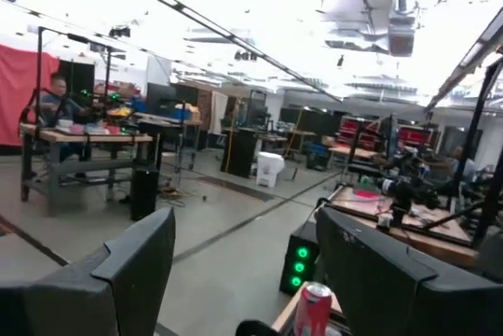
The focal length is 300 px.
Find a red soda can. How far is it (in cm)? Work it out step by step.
Location: (311, 315)
Edges: (297, 308), (328, 312)
Size in the image = √((328 − 297)² + (312 − 308)²) = 31 px
Actual size ≈ 6.4 cm
Depth = focal length × actual size ÷ size in the image = 300 × 6.4 ÷ 31 = 61.9 cm
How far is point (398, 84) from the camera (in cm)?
506.0
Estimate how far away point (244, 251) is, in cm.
298.5
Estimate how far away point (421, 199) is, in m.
1.661
